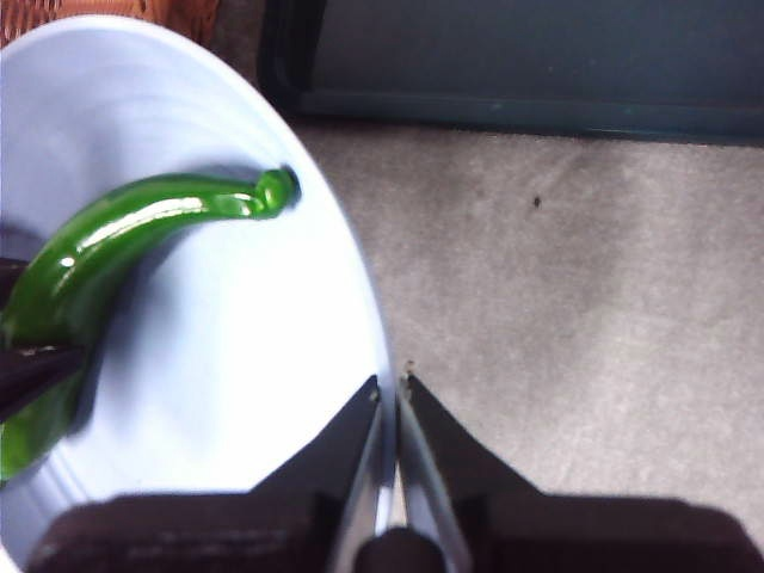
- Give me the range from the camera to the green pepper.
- 175 mm
